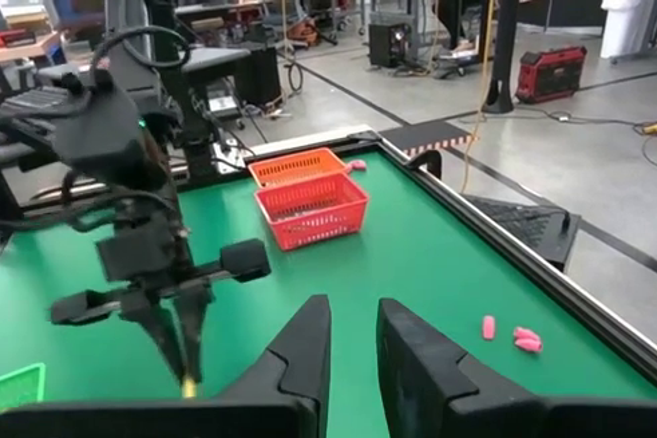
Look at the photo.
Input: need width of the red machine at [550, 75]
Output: Roughly 0.497 meters.
